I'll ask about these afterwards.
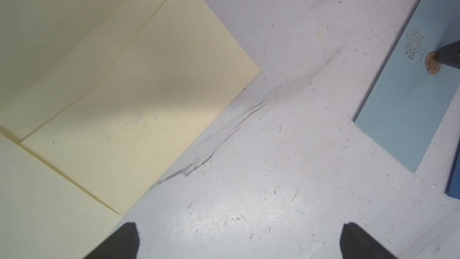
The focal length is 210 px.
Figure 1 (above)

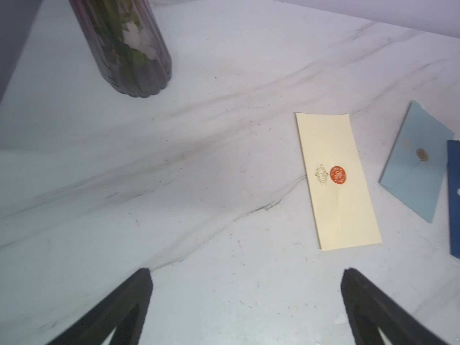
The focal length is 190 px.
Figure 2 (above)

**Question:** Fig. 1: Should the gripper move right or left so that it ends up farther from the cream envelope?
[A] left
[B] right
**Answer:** [B] right

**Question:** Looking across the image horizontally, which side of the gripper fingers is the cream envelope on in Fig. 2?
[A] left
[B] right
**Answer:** [B] right

